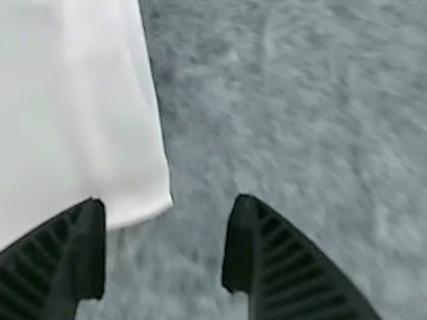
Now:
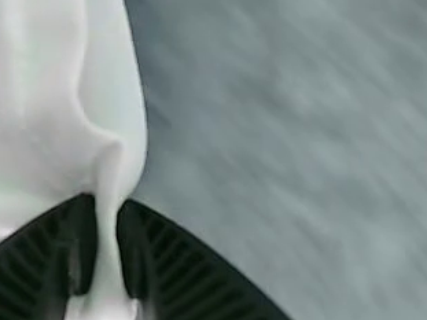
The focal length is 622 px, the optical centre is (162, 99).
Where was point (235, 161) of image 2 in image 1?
hidden
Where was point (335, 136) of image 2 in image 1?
[416, 277]
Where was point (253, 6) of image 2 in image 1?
[361, 169]
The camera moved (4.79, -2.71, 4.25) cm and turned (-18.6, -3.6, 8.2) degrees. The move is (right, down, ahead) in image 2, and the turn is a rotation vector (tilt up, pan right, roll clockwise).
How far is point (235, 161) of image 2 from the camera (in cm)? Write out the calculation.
Match in image 1: hidden, so can't triangulate
Depth by eye ≈ 13.4 cm
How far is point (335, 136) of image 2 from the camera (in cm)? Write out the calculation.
Match in image 1: (416, 277)
Lens distortion: small
With the camera's turn undone = (416, 277) rotated by (18.6, 3.6, -8.2) degrees = (463, 33)
Shift in x = 463 − 335 = 128 px
Pixels from centre = 463 − 162 = 301 px
Depth = (focal length × move right − pixels from centre × move ahead) / shift = (622 × 4.79 − 301 × 4.25) / 128 = (2979.38 − 1279.25) / 128 = 1700.13 / 128 = 13.3 cm
